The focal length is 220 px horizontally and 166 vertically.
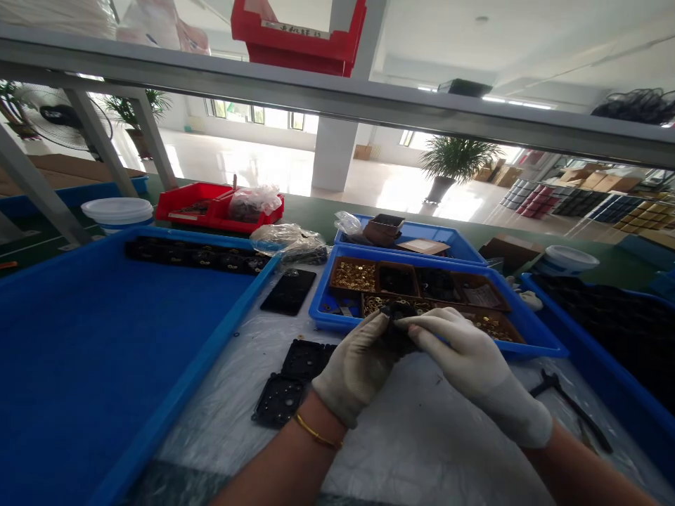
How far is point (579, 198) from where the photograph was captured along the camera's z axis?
5390 mm

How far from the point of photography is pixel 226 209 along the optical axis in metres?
0.691

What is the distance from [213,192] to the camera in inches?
34.50

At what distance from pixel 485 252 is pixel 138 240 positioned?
1042 millimetres

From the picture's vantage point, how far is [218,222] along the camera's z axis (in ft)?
2.136

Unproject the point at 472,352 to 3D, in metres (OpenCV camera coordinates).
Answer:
(0.133, 0.131, 0.215)

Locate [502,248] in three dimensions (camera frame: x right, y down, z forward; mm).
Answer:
(575, -20, 755)

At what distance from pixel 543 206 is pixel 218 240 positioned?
644.1 cm

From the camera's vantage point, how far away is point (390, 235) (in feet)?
2.248

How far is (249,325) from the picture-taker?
399 mm

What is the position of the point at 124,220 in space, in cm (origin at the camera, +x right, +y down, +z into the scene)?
(-53.0, -10.9, 55.8)

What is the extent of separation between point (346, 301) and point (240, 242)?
318mm

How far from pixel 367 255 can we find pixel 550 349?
1.338 feet

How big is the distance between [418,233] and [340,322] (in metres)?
0.592

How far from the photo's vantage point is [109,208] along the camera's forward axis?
0.543m

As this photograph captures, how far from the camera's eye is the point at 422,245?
690 mm

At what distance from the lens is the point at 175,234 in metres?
0.542
